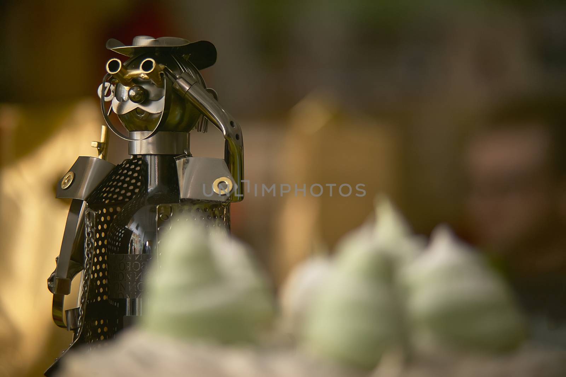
* **the metal cowboy hat @ (x=168, y=43) ↔ the metal shoulder pad @ (x=205, y=179) distance (millimeters):** 106
* **real distance the perforated metal torso @ (x=131, y=243) to the metal toy soldier figurine @ (x=143, y=181) (millimeters):** 52
* **the metal cowboy hat distance from lens (millimeters):** 626
* **depth of the metal toy soldier figurine (millimeters):** 649
* **distance from camera to the perforated metal torso (millimeters):** 627
* **estimated depth of the metal shoulder pad @ (x=205, y=179) (millimeters):** 618
* **depth gap the point at (x=79, y=235) vs the point at (x=281, y=306) (millimeters):** 140
* **straight-line distance the point at (x=162, y=109) to the point at (x=281, y=306) (millimeters):** 187
